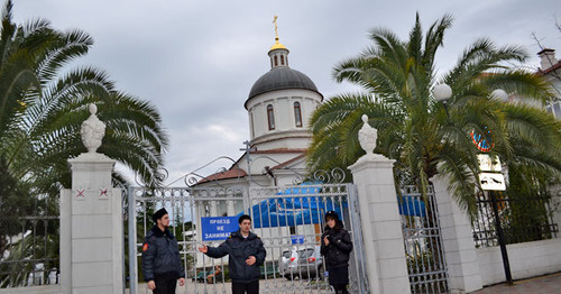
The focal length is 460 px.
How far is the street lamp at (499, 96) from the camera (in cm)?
1007.0
